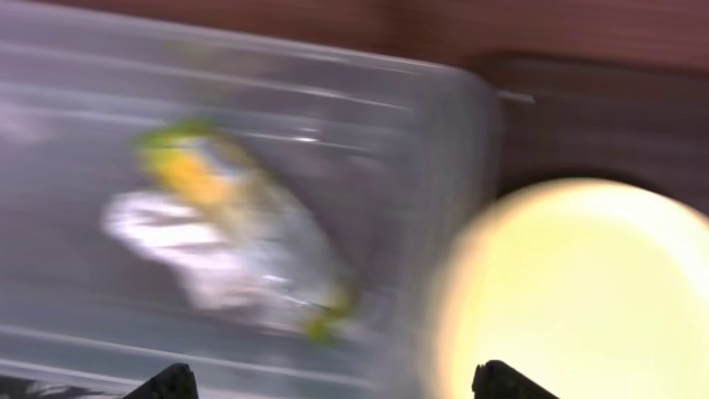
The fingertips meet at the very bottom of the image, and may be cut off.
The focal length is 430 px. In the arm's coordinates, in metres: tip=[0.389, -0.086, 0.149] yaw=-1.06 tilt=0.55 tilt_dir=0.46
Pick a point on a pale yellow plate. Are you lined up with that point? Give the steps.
Pale yellow plate: at (592, 284)
Where the gripper would land: (322, 320)
Gap right in the image ≈ 0.157 m
Gap up in the image ≈ 0.021 m
Image right, in the arm's axes = (cos(yaw), sin(yaw)) = (cos(-1.06), sin(-1.06)) = (0.489, -0.872)
Image up, in the arm's axes = (-sin(yaw), cos(yaw)) = (0.872, 0.489)
Move = gap right × image right + gap up × image up = 0.157 × (0.489, -0.872) + 0.021 × (0.872, 0.489) = (0.095, -0.127) m
New position = tip + move = (0.389, -0.086) + (0.095, -0.127) = (0.484, -0.213) m
Length of the move = √(0.095² + (-0.127)²) = 0.159 m
Lined up (within 0.02 m)? 0.159 ≥ 0.02, so no
